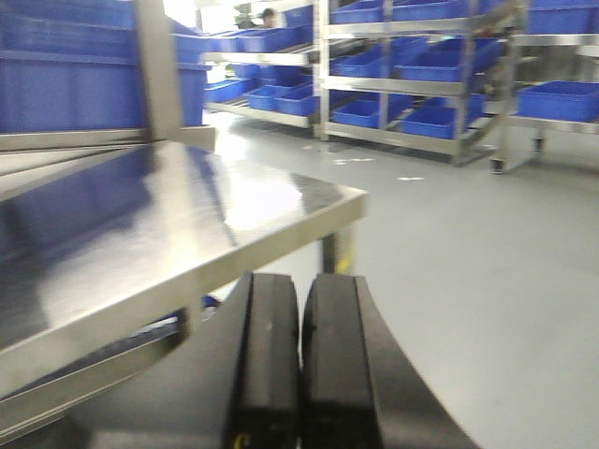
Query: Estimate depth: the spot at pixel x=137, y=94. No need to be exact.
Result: 916 millimeters or so.
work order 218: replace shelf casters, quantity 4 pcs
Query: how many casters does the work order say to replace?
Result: the work order says to replace 4 pcs.
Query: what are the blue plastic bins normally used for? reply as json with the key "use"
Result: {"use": "storing and carrying items"}
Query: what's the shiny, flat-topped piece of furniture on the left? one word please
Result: table
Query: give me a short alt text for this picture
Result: gripper beside a metal table in a storage room
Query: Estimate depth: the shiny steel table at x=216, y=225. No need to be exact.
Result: Depth: 532 millimeters.
